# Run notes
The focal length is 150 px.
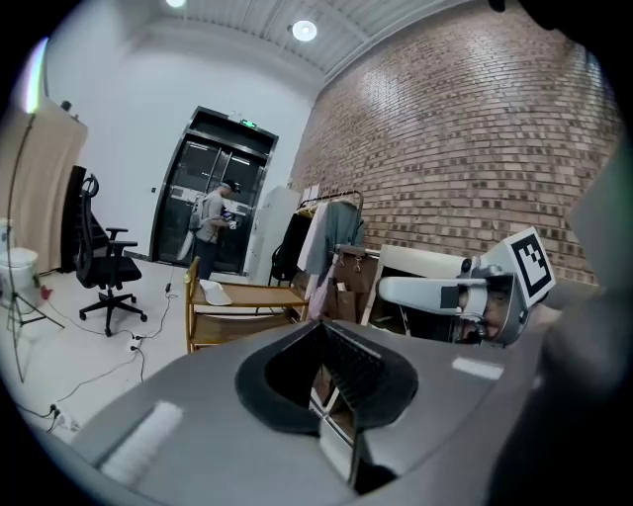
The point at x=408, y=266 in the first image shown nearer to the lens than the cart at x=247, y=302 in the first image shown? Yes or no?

Yes.

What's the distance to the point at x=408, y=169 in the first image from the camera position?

99.7 centimeters.

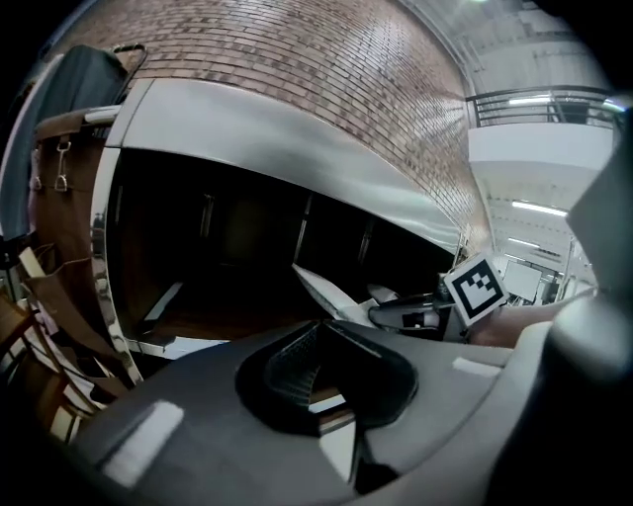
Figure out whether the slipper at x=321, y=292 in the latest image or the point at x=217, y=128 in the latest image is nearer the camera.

The point at x=217, y=128 in the latest image.

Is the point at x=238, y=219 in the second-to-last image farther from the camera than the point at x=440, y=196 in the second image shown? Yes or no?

Yes.

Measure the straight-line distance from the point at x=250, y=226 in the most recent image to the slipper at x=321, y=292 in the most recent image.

40.4 centimeters.

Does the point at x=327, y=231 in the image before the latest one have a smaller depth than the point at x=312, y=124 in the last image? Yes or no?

No.

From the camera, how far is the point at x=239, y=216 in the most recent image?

50.2 centimeters.

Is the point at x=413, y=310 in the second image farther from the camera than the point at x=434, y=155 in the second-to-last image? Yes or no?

No.

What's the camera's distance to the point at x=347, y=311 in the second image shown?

23.4 centimeters.

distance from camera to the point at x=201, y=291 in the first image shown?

65.0 centimeters.

